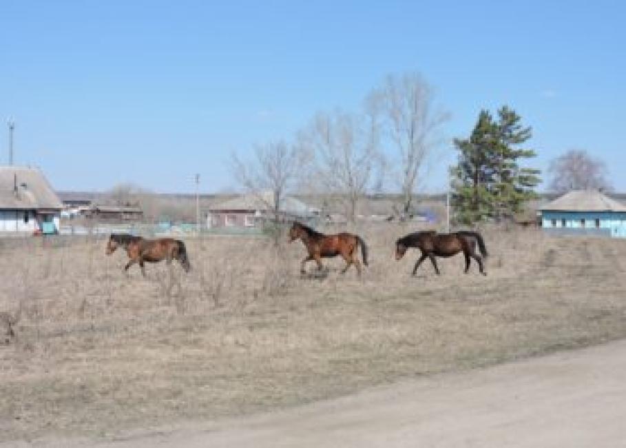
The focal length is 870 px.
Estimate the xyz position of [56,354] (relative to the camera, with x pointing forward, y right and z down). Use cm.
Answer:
(1148, -340, 173)

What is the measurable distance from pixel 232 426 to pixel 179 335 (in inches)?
223

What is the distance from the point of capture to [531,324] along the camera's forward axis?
14.9 meters

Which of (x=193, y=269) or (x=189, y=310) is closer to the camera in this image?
(x=189, y=310)

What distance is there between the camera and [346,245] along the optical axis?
78.9 feet

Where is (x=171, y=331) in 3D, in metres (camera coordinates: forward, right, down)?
(13.62, -2.22, 1.69)

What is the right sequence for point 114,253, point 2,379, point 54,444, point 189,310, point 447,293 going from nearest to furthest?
1. point 54,444
2. point 2,379
3. point 189,310
4. point 447,293
5. point 114,253

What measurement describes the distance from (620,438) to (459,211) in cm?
7262

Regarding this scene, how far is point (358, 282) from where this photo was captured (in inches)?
878

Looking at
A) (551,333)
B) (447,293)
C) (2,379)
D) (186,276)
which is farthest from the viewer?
(186,276)

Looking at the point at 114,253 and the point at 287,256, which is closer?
the point at 287,256

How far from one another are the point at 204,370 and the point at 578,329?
22.7 feet

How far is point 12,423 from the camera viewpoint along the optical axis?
309 inches

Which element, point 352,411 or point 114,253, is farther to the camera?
point 114,253

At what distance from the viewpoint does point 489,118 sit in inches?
3063

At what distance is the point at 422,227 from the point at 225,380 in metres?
47.0

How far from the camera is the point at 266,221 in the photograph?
1702 inches

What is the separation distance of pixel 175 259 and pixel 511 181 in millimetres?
55186

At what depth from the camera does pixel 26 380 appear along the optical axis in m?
9.80

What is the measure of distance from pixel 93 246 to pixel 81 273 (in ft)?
53.9

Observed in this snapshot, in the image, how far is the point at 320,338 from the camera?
13094mm

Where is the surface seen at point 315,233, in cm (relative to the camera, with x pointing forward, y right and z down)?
(2403, 6, 28)

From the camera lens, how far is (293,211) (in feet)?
261
